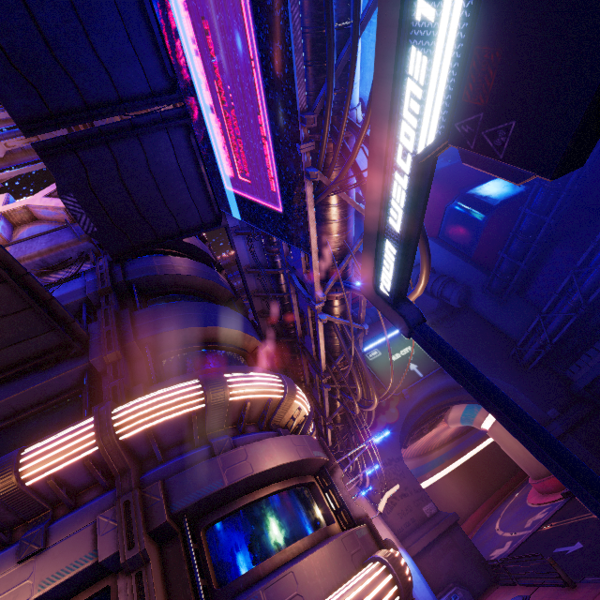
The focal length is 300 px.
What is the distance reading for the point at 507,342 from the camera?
31.7m

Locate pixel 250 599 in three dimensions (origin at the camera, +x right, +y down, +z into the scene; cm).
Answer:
(-80, 485, 486)

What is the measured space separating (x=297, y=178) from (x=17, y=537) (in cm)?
918

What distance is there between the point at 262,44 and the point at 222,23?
1.11m

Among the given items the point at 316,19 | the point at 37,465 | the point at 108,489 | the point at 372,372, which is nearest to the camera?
the point at 316,19

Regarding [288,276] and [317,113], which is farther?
[288,276]

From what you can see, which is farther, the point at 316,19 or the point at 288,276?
the point at 288,276

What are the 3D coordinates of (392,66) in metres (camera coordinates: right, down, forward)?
(0.72, -1.82, 2.34)

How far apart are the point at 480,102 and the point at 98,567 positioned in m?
8.38

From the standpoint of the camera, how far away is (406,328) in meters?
3.73

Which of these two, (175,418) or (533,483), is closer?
(175,418)

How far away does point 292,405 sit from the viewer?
8.95 metres

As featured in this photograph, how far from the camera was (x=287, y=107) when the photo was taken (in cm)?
592

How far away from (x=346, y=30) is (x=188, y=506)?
370 inches

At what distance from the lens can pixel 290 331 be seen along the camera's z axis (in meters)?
16.1

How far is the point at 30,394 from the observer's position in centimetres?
793

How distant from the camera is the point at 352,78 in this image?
4.96 metres

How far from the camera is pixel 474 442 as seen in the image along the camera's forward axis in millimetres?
62406

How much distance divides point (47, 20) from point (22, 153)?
10399 millimetres

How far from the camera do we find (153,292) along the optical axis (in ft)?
35.9

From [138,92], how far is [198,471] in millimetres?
9774

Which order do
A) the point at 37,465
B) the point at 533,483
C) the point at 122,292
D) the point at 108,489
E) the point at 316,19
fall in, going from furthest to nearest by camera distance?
the point at 533,483 → the point at 122,292 → the point at 108,489 → the point at 37,465 → the point at 316,19

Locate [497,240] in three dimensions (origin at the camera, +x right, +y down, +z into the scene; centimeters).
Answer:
(2126, -641, 3231)
